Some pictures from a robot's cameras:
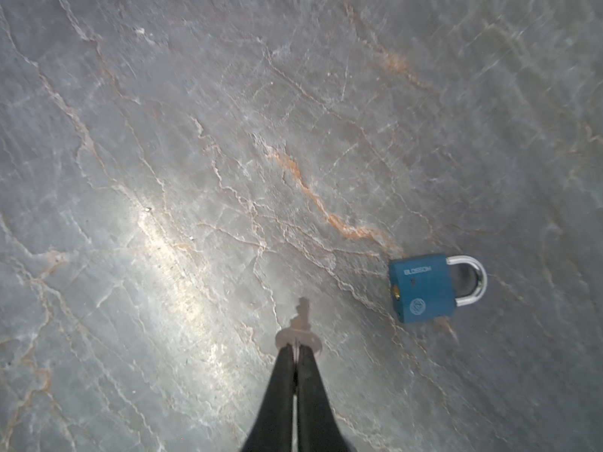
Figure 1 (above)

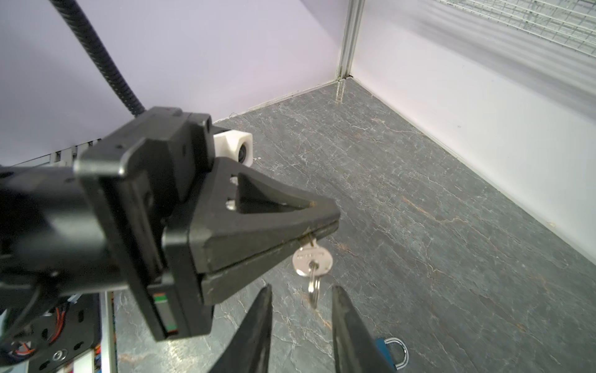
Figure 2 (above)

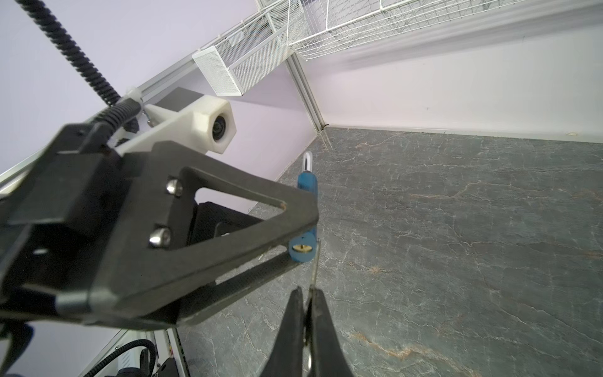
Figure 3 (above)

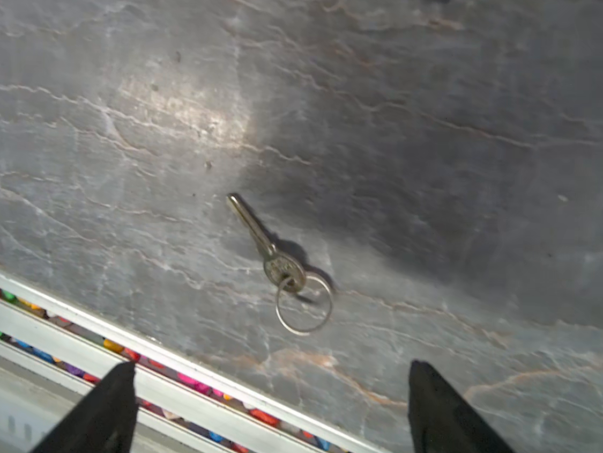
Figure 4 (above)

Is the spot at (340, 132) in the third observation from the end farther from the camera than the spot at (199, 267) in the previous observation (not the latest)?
Yes.
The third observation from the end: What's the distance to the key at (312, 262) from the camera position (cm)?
10.7 centimeters.
